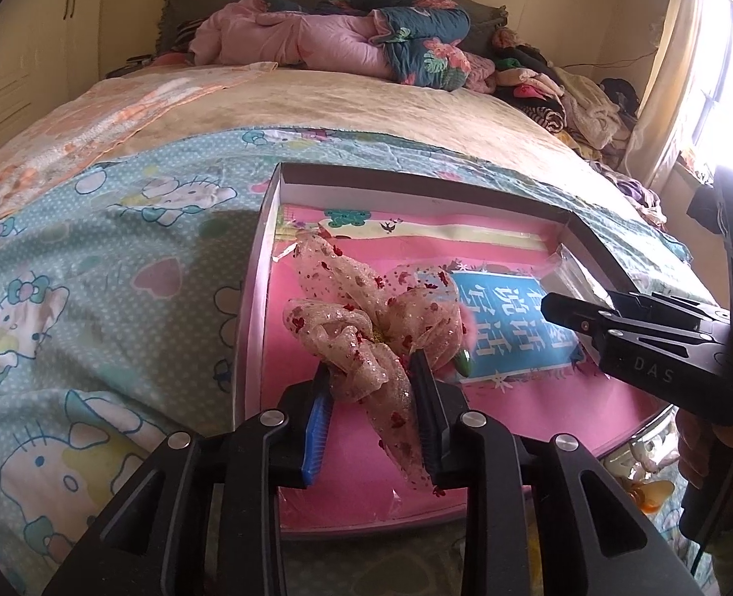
Identify the one closer to the camera: the spot at pixel x=591, y=189 or the sheer bow at x=374, y=328. Reply in plain English.
It looks like the sheer bow at x=374, y=328 is nearer.
Camera-to-box at x=252, y=287 range? I need it in mm. Reply in plain English.
Around 135 millimetres.
distance from the box at x=252, y=287 to the sheer bow at x=374, y=328? I need it in mm. Reply in plain English.
Approximately 58 millimetres.
what is distance between the spot at pixel x=191, y=262 and the spot at pixel x=214, y=196
I need it in mm. Reply in plain English.
About 81 millimetres, straight-line.
Need depth of the spot at pixel x=191, y=262 from the camera. I need it in mm. Reply in plain English.
The depth is 176 millimetres.
Quick one: depth of the spot at pixel x=185, y=234? I need it in mm. Reply in plain English.
Approximately 187 millimetres.
how far is it the spot at pixel x=185, y=234 to the spot at pixel x=591, y=189
I need it in mm. Reply in plain English.
Somewhere around 713 millimetres.
Find out if the spot at pixel x=581, y=514 is farther than 90 millimetres from the camera
No.
